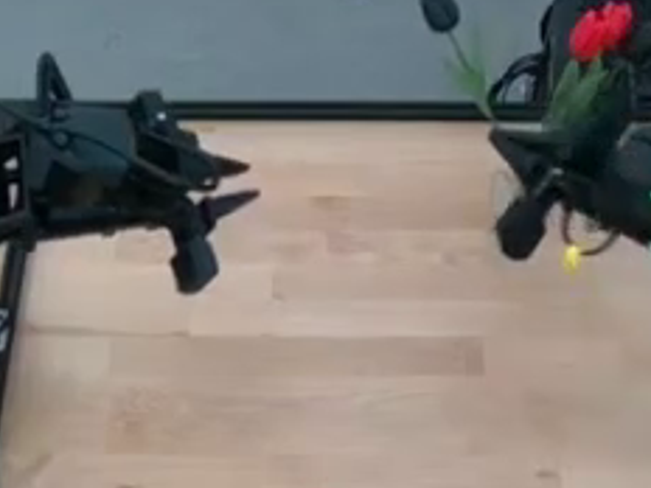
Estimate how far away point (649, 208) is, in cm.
74.2
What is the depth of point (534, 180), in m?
0.832
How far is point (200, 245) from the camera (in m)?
0.757
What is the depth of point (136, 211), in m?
0.754
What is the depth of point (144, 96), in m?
0.791
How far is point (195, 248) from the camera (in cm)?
75.6
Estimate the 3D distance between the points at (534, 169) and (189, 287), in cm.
33.1
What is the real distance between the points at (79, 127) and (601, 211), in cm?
45.3
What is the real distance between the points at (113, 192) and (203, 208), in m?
0.081
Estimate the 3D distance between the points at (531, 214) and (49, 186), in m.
0.410
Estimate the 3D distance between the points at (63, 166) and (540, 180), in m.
0.424
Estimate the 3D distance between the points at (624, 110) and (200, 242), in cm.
41.5
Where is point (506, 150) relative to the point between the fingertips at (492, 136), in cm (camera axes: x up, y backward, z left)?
-1.6, 2.3, -1.0
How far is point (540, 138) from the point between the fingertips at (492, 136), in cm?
5.1
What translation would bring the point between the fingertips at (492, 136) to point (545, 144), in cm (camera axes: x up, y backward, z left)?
-1.3, 4.0, -4.4
